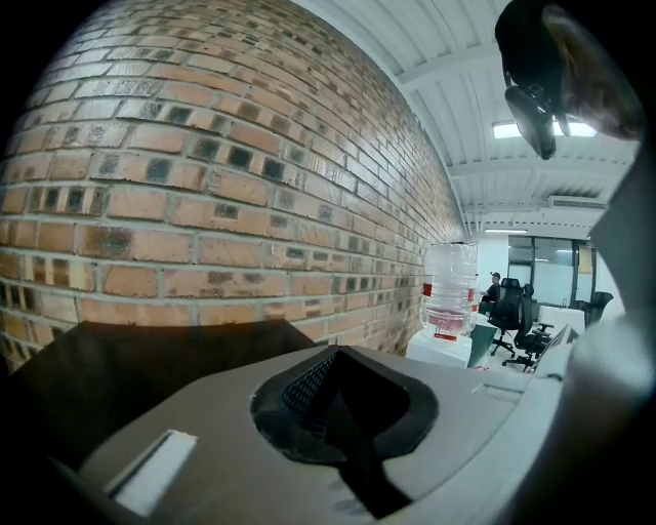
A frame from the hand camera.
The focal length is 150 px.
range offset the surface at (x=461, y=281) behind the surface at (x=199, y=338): 38.7 cm
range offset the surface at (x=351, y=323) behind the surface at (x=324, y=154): 11.6 cm
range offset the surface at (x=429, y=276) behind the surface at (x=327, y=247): 26.6 cm
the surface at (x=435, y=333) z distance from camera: 60.2 cm
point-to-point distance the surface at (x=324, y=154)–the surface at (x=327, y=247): 25.6 cm
